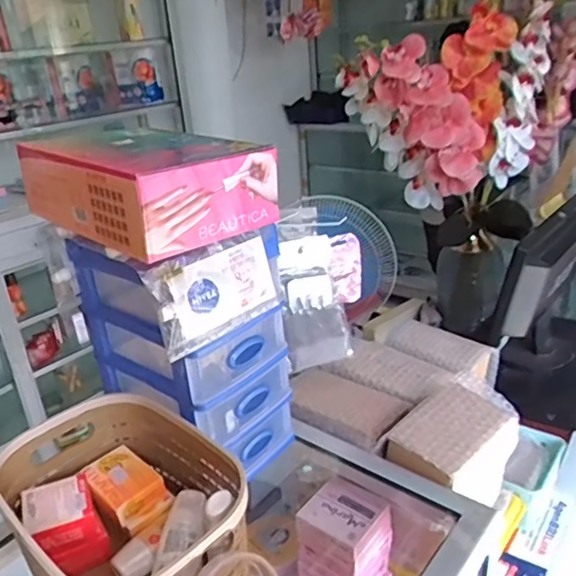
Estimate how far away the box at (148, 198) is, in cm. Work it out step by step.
Endpoints: (25, 193), (277, 193)
Physical size ≈ 22.9 cm
Apparent size = 277 − 25 = 252 px
Focal length ≈ 570 px
Depth = focal length × physical size / apparent size = 570 × 22.9 / 252 = 51.8 cm
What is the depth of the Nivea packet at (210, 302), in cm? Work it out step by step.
Endpoints: (142, 282), (277, 235)
Physical size ≈ 12.6 cm
Apparent size = √((277 − 142)² + (282 − 235)²) = 143 px
Depth = focal length × physical size / apparent size = 570 × 12.6 / 143 = 50.2 cm
